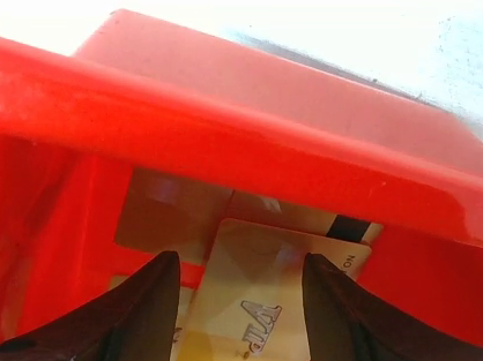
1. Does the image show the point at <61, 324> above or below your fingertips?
below
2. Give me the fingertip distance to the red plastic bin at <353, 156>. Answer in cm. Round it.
9 centimetres
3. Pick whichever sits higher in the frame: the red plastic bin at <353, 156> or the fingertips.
the red plastic bin at <353, 156>
